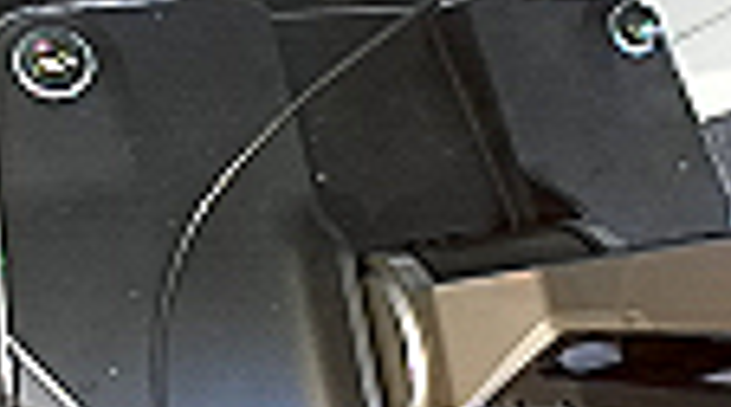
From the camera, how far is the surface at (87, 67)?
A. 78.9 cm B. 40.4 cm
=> B
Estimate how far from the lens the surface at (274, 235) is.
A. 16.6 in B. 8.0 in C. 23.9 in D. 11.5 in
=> A
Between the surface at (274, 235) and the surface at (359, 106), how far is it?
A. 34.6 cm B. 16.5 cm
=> B
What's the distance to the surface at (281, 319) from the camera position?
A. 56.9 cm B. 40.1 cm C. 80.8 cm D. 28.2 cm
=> B
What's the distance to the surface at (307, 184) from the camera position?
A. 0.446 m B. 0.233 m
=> A
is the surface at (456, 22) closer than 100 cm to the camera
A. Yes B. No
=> A
